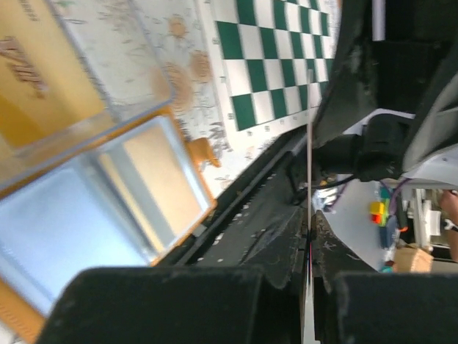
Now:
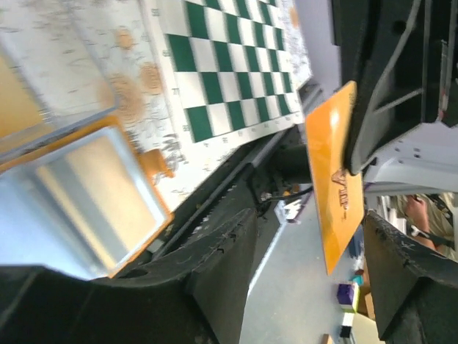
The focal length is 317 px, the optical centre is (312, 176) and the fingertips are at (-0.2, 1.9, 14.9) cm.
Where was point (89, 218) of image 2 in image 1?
[142, 204]
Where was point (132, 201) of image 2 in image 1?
[180, 188]
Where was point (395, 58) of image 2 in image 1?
out of view
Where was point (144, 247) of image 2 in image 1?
[190, 232]
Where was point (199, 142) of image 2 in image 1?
[242, 131]
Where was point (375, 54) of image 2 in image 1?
[450, 55]
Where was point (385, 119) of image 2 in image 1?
[451, 121]
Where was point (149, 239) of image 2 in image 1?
[194, 224]
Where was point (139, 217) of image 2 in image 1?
[186, 204]
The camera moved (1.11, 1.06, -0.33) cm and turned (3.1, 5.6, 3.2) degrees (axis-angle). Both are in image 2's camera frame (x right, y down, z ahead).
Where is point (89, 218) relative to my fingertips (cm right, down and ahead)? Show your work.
Same point in image 1: (142, 204)
Lens distortion: small
Without the rotation = (142, 204) rotated by (-3.1, -5.6, -3.2) degrees = (101, 235)
Parallax in y = 235 - 218 = 17 px
Pixels from centre = 235 - 176 = 59 px
Depth = (focal length * move down - pixels from centre * move ahead) / parallax = (317 * 1.06 - 59 * (-0.33)) / 17 = (336.02 - (-19.47)) / 17 = 355.49 / 17 = 20.9 cm
Right of the camera ≈ -14.9 cm
Down from the camera ≈ 2.9 cm
Offset = (right, down, depth) - fingertips = (-14.9, 2.9, 20.9) - (-0.2, 1.9, 14.9) = (-14.7, 1.0, 6.0) cm
Between the fingers? no
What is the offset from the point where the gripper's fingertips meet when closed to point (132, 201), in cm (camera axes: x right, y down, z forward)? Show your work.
Same point in image 1: (180, 188)
Lens distortion: small
Without the rotation = (180, 188) rotated by (-3.1, -5.6, -3.2) degrees = (143, 215)
Parallax in y = 215 - 201 = 14 px
Pixels from centre = 215 - 176 = 39 px
Depth = (focal length * move down - pixels from centre * move ahead) / parallax = (317 * 1.06 - 39 * (-0.33)) / 14 = (336.02 - (-12.87)) / 14 = 348.89 / 14 = 24.9 cm
Right of the camera ≈ -14.3 cm
Down from the camera ≈ 2.0 cm
Offset = (right, down, depth) - fingertips = (-14.3, 2.0, 24.9) - (-0.2, 1.9, 14.9) = (-14.1, 0.1, 10.0) cm
Between the fingers? no
